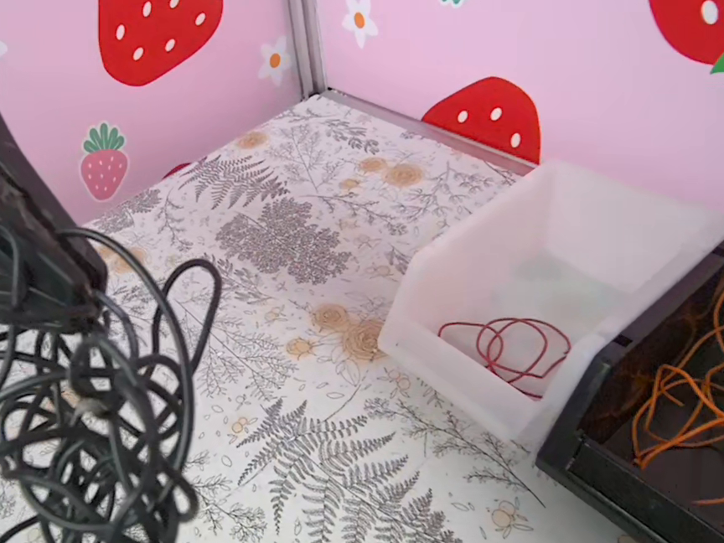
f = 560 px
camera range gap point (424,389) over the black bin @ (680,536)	4.4 inches
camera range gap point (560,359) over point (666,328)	2.8 inches
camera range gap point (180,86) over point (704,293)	13.2 inches
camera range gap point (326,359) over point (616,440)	2.6 inches
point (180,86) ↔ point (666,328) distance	23.3 inches
